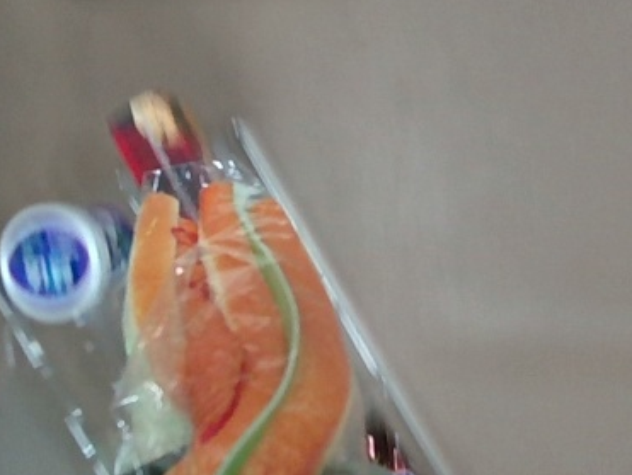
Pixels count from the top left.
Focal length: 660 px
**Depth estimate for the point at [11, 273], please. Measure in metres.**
0.349 m

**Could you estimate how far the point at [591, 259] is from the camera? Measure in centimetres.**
52.8 cm

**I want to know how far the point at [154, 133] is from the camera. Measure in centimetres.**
40.2 cm

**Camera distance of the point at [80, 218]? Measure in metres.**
0.351 m

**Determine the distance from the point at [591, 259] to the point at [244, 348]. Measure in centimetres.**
46.9 cm

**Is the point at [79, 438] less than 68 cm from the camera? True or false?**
True

